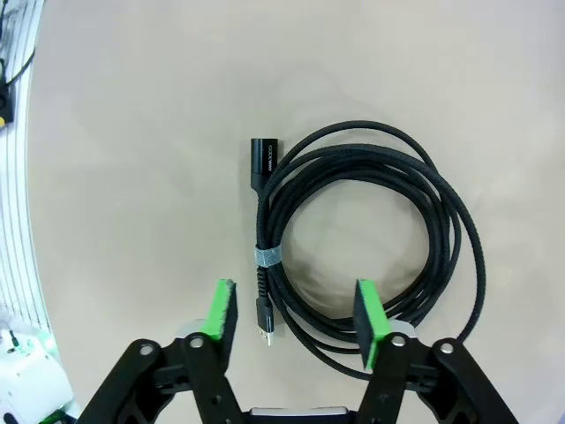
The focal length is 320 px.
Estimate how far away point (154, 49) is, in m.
0.188
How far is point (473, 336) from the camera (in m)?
0.203
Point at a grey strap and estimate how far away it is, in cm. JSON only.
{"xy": [267, 258], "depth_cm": 18.7}
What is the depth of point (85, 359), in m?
0.260
